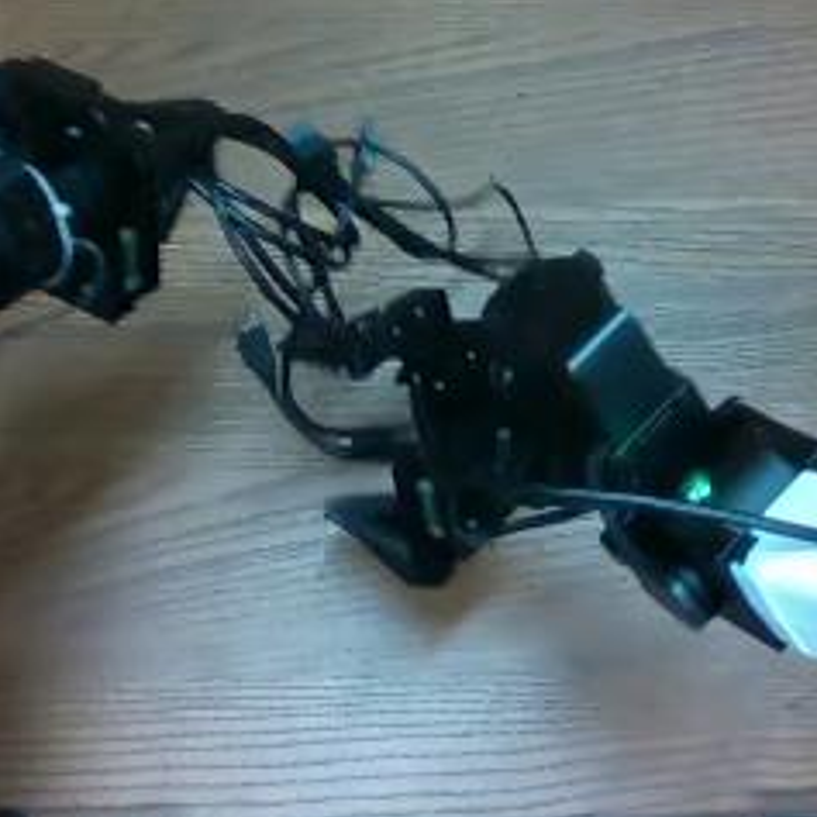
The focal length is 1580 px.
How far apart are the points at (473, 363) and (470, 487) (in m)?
0.061
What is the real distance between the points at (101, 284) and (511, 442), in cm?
19.7
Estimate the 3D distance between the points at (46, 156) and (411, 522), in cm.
25.6
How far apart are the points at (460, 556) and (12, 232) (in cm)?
27.6
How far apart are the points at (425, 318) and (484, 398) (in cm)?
5.3
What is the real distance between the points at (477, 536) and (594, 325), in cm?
17.2
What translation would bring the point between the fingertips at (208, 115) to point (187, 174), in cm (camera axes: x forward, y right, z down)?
-4.0, -0.5, 2.8
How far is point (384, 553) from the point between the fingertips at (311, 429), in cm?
7.5
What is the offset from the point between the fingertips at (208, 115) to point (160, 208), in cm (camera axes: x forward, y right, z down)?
-6.4, -1.3, 4.4
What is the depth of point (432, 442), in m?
0.725
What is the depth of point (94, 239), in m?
0.632
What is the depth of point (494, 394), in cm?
72.8
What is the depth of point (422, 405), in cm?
71.9
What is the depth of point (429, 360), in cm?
72.6
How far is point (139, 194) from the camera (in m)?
0.644
